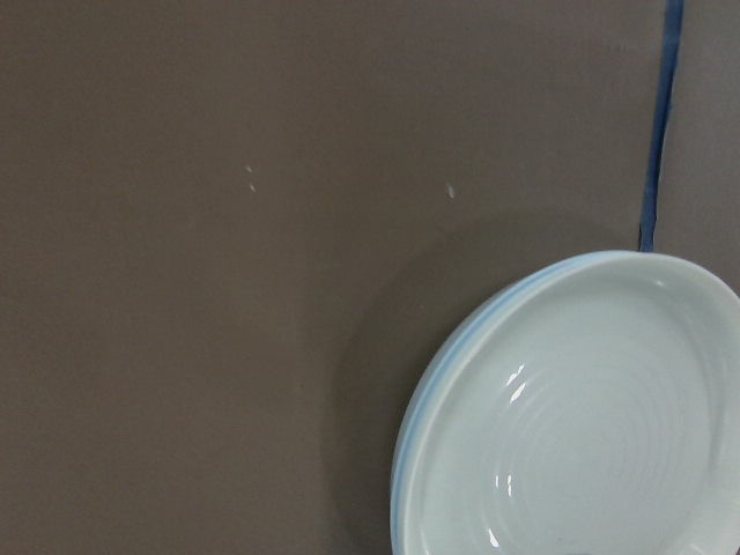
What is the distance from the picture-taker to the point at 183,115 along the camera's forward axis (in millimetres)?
171

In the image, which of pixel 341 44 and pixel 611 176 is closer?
pixel 341 44

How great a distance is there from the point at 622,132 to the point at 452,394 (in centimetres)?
13.4

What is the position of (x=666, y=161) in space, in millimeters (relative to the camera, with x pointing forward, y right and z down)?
(243, 133, -57)

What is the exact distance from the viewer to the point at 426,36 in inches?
7.70

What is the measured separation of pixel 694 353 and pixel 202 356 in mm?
216

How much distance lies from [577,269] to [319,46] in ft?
0.41

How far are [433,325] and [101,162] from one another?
0.13m

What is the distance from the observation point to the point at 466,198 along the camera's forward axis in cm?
21.1

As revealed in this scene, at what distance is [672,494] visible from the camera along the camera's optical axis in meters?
0.26

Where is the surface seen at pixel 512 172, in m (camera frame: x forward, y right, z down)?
(0.217, 0.057, -0.046)

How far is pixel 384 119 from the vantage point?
0.20m

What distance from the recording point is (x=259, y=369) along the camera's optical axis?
7.62 inches

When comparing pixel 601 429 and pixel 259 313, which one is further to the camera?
pixel 601 429

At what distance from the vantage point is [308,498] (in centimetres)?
20.8

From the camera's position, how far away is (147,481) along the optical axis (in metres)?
0.19

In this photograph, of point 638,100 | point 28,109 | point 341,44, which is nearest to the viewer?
point 28,109

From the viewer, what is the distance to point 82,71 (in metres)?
0.16

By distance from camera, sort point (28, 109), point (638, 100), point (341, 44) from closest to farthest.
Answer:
point (28, 109) → point (341, 44) → point (638, 100)

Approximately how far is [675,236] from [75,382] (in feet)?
0.83

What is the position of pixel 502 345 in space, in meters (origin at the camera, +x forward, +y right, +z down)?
(0.216, 0.052, 0.023)

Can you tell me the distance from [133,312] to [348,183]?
0.08m

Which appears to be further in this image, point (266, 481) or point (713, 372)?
point (713, 372)
